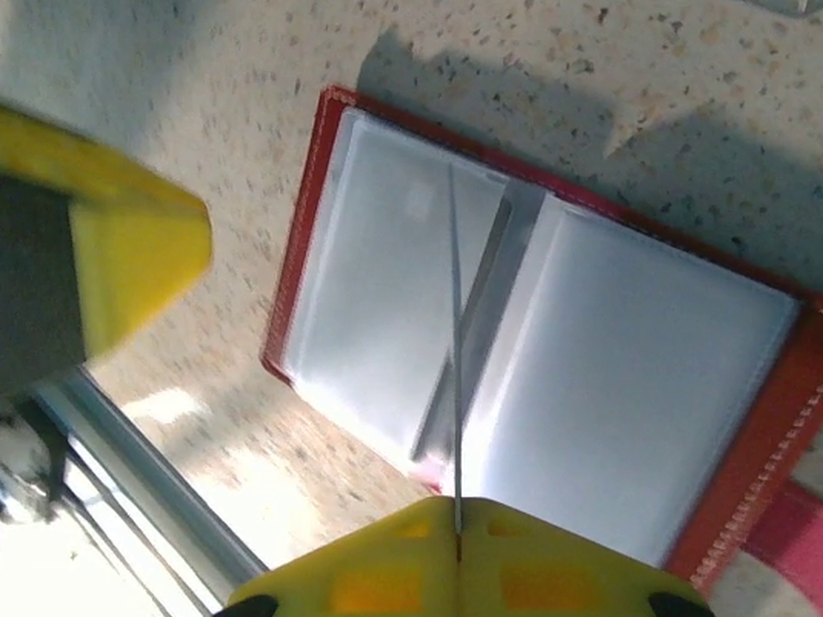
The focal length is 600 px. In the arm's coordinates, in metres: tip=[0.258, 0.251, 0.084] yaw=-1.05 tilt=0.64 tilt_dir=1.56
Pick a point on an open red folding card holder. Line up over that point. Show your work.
Open red folding card holder: at (634, 346)
Spot straight below the gripper: (603, 413)
Gap right in the image ~ 0.006 m
Gap up in the image ~ 0.017 m
Image right, in the arm's axes = (cos(yaw), sin(yaw)) = (cos(-1.05), sin(-1.05)) = (0.498, -0.867)
Image up, in the arm's axes = (-sin(yaw), cos(yaw)) = (0.867, 0.498)
Move = gap right * image right + gap up * image up = 0.006 * (0.498, -0.867) + 0.017 * (0.867, 0.498) = (0.018, 0.003) m
Target = tip + move = (0.258, 0.251) + (0.018, 0.003) = (0.276, 0.254) m
Length of the move = sqrt(0.018**2 + 0.003**2) = 0.018 m
Lined up already (within 0.02 m)? 0.018 < 0.02, so yes
